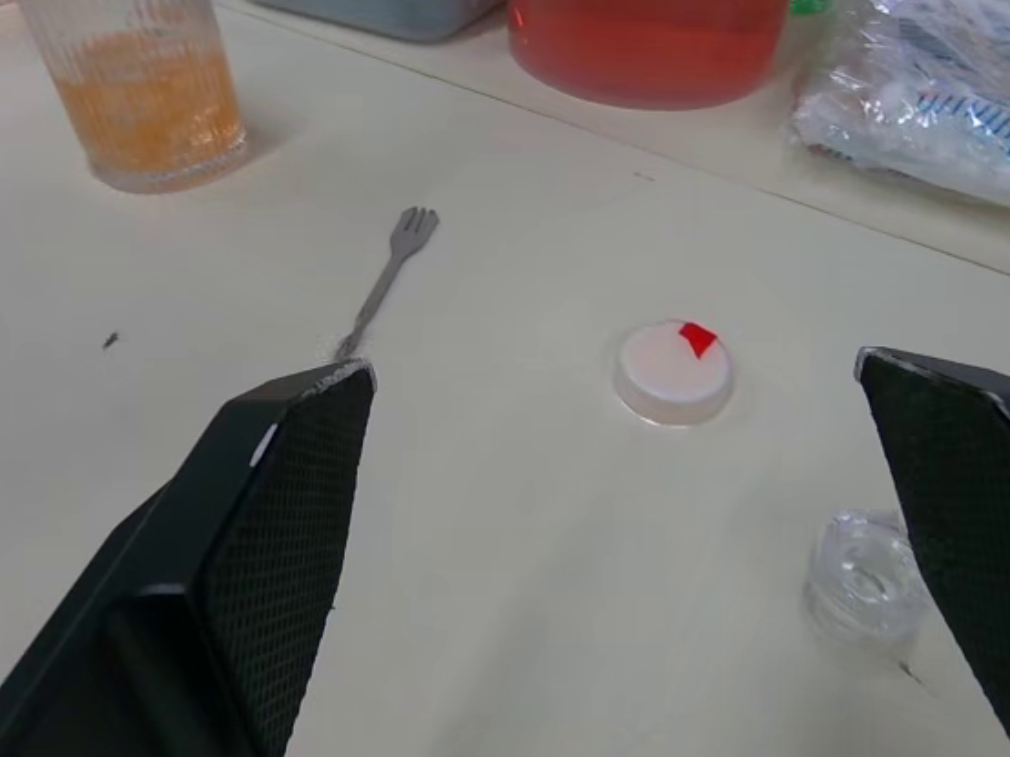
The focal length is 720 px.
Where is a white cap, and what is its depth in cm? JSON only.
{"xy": [675, 371], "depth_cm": 22.9}
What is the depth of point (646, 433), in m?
0.221
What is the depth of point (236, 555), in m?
0.062
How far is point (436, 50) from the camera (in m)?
0.426
